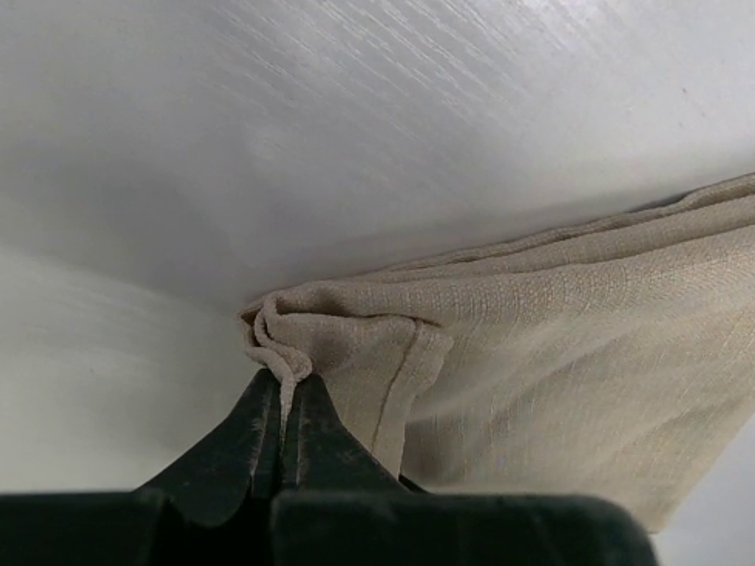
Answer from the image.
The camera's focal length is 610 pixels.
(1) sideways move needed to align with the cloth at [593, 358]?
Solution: 0.096 metres to the right.
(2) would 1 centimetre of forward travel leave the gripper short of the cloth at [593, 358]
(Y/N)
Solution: Y.
